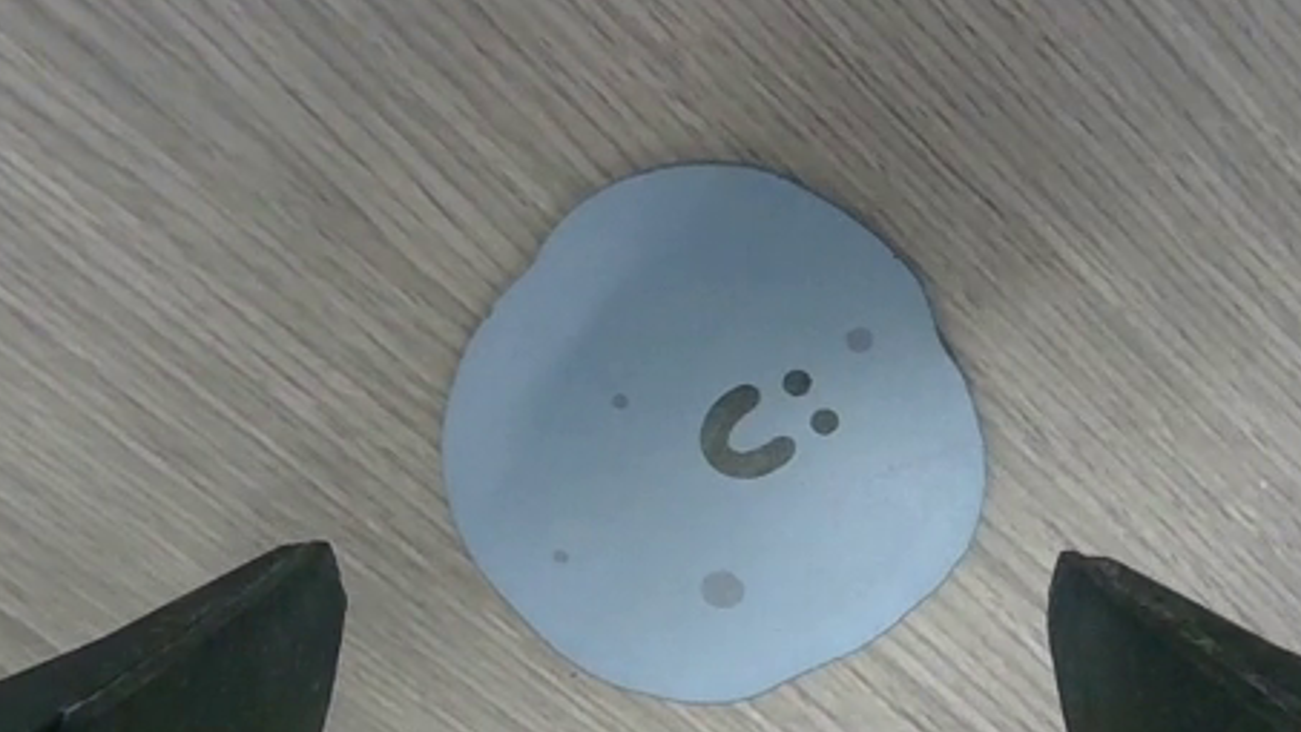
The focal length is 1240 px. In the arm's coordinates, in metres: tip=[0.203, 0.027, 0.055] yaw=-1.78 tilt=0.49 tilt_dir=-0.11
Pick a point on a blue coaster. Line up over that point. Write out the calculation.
Blue coaster: at (707, 420)
Where the gripper would land: (704, 441)
Error right in the picture ≈ 0.000 m
Error up in the picture ≈ 0.003 m
Picture right, in the arm's axes = (cos(yaw), sin(yaw)) = (cos(-1.78), sin(-1.78)) = (-0.208, -0.978)
Picture up, in the arm's axes = (-sin(yaw), cos(yaw)) = (0.978, -0.208)
Move = error right · picture right + error up · picture up = 0.000 · (-0.208, -0.978) + 0.003 · (0.978, -0.208) = (0.003, -0.001) m
Goal = tip + move = (0.203, 0.027) + (0.003, -0.001) = (0.206, 0.026) m
Length of the move = √(0.003² + (-0.001)²) = 0.003 m
Lined up already (within 0.02 m)? 0.003 < 0.02, so yes
